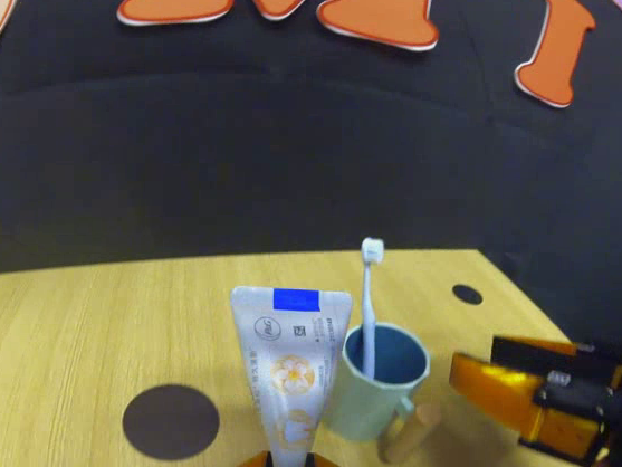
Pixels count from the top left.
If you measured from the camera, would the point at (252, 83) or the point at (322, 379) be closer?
The point at (322, 379).

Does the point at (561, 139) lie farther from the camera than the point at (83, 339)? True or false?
True.

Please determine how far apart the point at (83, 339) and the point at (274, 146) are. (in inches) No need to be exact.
14 in.

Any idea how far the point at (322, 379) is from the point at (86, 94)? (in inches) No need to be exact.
17 in.

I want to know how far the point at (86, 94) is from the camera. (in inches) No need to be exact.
13 in.

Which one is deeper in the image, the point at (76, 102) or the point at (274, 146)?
The point at (274, 146).

